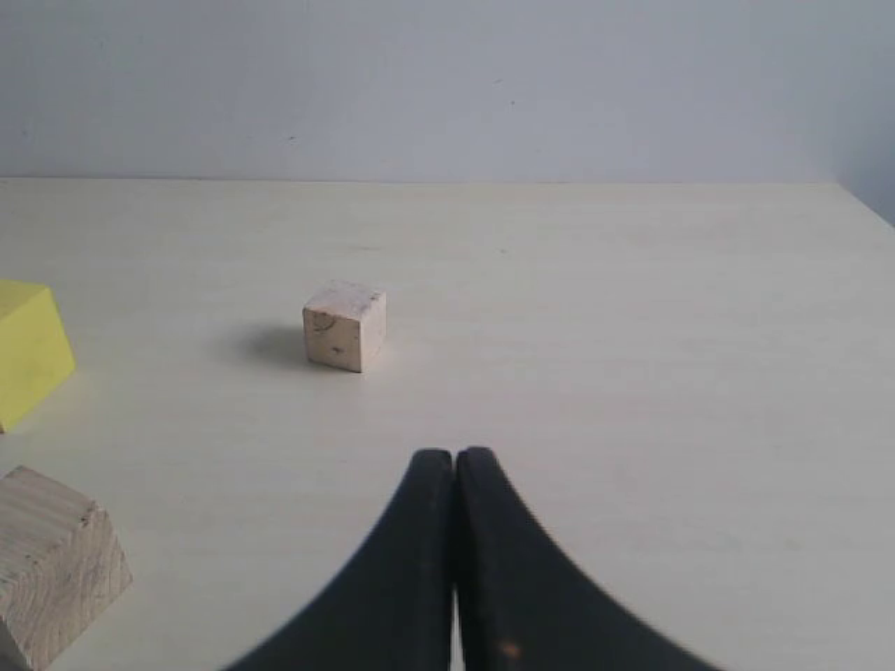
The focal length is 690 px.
If the image were rotated 90 degrees clockwise, would the small pale cube at pixel [343, 323] be above or below the bright yellow cube at pixel [30, 348]?
below
If the arm slides the small pale cube at pixel [343, 323] to the right in the image, does that move it away from or toward the bright yellow cube at pixel [30, 348]?
away from
